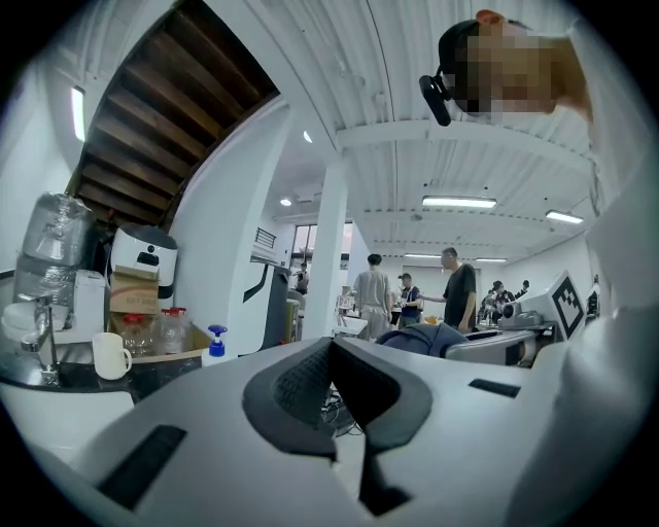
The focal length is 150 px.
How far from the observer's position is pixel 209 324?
0.759m

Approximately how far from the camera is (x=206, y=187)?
1.240 metres

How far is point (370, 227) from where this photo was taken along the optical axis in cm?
382.8

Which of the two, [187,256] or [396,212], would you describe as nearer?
[187,256]

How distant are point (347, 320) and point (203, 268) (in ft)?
6.127

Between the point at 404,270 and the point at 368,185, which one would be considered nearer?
the point at 368,185

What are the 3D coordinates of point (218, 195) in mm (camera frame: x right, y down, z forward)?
(-900, -548, 1058)

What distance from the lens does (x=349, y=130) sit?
4.662 ft

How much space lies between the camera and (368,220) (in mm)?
3330

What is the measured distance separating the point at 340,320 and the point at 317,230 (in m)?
1.177

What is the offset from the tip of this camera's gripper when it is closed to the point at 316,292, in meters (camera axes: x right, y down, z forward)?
(-0.128, 0.245, 1.368)

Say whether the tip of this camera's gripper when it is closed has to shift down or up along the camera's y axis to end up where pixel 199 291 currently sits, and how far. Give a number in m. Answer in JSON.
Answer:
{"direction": "down", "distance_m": 0.150}

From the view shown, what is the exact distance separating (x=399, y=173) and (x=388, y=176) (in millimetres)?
164

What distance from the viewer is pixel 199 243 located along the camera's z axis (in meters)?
1.007

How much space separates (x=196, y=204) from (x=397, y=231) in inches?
158.38

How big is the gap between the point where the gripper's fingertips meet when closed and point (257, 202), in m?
0.990

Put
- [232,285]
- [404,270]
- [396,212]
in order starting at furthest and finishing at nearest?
[404,270] → [396,212] → [232,285]

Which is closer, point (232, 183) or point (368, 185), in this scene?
point (232, 183)

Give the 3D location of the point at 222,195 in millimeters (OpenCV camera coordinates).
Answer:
(-832, -526, 1027)

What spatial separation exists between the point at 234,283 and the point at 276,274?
0.641 meters

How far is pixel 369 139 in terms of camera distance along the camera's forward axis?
4.497ft

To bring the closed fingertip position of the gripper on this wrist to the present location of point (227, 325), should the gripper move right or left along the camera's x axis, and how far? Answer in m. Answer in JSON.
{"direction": "left", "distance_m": 0.550}

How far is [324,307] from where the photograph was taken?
1.414 meters

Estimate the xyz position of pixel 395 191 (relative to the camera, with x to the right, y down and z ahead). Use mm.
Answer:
(1142, -1201, 2411)

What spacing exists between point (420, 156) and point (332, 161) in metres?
1.153

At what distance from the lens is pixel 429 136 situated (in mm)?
1118

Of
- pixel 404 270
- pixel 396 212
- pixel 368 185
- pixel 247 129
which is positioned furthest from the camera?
pixel 404 270
